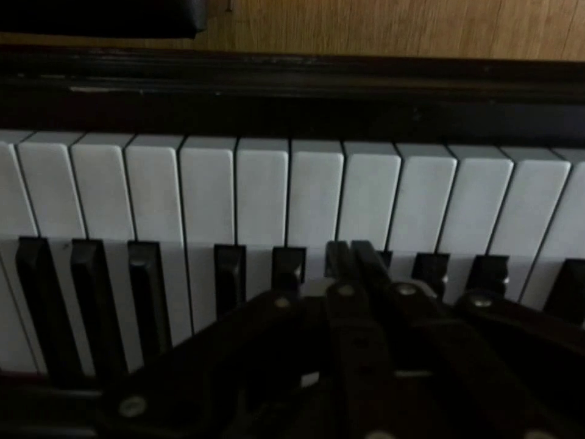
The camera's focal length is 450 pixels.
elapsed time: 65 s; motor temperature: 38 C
### what is distance between the keys at [261, 195] and pixel [80, 88]
9.2 centimeters.

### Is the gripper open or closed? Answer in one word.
Closed

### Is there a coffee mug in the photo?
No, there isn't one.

### By what amount is pixel [178, 298] deeper than pixel [80, 88]?
3.0 centimeters.

### Which one's nearer, pixel [557, 340] or pixel [133, 37]?
Pixel [557, 340].

### Report the depth value at the keys at [261, 195].
19.6 centimeters.

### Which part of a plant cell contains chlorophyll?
The chloroplasts

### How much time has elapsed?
The elapsed time is 65 seconds.

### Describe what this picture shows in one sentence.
A dark robot gripper is positioned over the black and white keys of a piano-style keyboard, with a wooden surface visible beyond it.

